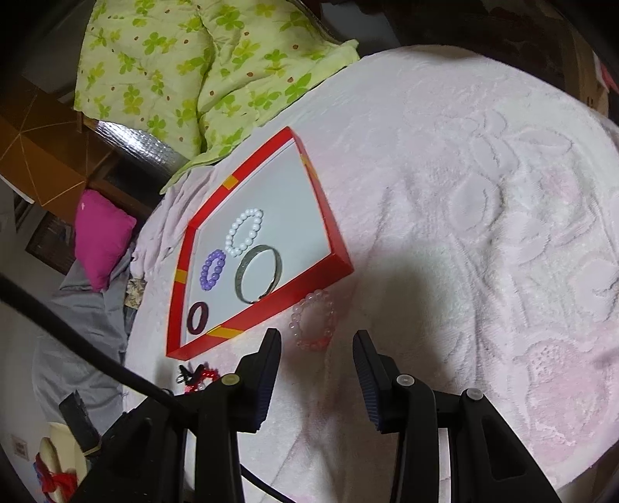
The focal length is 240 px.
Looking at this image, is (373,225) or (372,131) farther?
(372,131)

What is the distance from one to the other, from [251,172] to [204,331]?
258mm

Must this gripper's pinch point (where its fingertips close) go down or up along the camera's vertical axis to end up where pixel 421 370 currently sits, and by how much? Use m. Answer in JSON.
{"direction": "down", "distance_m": 0.021}

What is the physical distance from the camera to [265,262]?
0.795 ft

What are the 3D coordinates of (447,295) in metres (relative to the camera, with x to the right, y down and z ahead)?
(0.083, 0.014, 0.131)

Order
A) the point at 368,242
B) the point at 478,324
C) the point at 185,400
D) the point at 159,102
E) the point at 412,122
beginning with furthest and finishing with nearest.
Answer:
1. the point at 159,102
2. the point at 412,122
3. the point at 368,242
4. the point at 478,324
5. the point at 185,400

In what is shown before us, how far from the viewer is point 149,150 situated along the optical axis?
0.815 meters

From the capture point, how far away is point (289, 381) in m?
0.173

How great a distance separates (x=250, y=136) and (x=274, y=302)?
0.535 meters

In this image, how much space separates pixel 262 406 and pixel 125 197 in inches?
45.35

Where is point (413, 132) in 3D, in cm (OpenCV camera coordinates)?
(10.5, -14.7, 20.2)

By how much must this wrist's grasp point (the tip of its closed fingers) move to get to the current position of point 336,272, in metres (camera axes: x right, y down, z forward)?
(0.015, -0.036, 0.047)

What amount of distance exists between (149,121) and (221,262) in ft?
2.934

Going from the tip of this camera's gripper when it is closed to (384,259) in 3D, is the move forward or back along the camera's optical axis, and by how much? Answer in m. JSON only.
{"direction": "forward", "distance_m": 0.038}

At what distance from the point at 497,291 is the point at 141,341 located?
68.0 cm

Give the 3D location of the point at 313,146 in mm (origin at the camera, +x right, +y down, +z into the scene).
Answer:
(0, -178, 303)

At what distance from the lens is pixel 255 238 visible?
273 mm

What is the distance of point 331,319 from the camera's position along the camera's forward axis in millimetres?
173

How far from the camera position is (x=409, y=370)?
0.414 ft

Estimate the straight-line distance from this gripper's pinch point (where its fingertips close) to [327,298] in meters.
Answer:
0.057

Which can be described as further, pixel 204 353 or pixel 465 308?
pixel 204 353

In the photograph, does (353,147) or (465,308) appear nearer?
(465,308)

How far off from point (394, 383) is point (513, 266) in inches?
4.24

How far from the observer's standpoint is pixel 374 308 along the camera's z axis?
0.157 metres

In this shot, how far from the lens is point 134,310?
0.674 metres

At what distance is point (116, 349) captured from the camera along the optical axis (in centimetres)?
61.5

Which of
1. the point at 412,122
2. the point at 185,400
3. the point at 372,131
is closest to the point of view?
the point at 185,400
